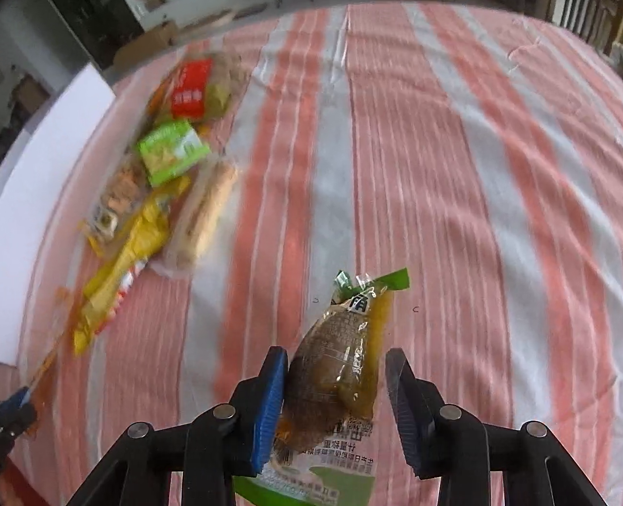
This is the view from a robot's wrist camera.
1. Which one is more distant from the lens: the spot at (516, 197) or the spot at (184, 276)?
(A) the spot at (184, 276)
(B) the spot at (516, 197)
A
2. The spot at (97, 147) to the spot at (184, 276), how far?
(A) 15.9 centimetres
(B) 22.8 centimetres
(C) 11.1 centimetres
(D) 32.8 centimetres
D
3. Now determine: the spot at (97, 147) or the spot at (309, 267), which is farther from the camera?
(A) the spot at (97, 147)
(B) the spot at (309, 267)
A
